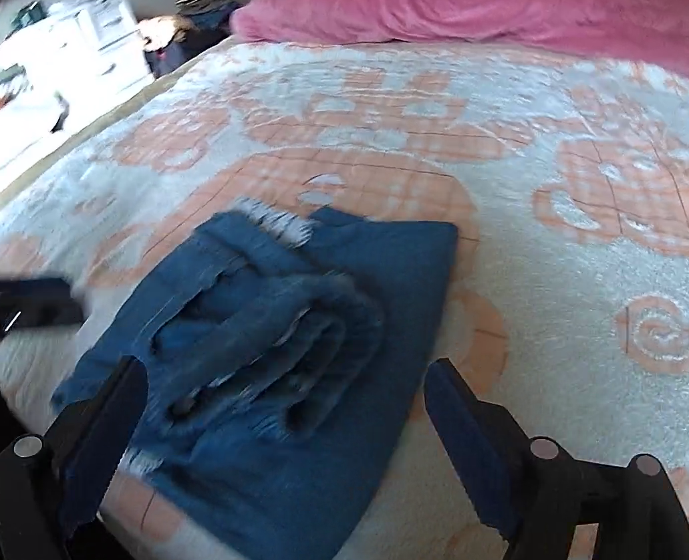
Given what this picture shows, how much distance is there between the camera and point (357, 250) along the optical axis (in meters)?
0.262

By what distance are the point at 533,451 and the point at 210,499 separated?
158 mm

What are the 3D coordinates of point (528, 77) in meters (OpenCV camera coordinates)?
(0.285, -0.290, 0.512)

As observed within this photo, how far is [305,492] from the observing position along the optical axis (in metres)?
0.175

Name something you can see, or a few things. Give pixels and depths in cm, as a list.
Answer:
- pink duvet (523,4): 60.6 cm
- white dresser (69,44): 113.4 cm

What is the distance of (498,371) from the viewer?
21.2 cm

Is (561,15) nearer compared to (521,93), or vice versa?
(521,93)

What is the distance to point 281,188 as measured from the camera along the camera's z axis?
387 millimetres

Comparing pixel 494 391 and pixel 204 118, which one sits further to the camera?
pixel 204 118

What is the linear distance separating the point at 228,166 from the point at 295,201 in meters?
0.121

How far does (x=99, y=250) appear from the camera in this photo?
35.8 cm

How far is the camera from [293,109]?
0.526m

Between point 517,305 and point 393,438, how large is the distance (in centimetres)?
11.6

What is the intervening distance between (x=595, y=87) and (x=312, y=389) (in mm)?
560

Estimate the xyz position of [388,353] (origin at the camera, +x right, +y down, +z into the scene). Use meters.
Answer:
(0.024, 0.039, 0.214)

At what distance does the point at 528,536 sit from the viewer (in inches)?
2.13

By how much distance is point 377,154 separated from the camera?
1.320ft

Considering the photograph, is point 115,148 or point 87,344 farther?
point 115,148
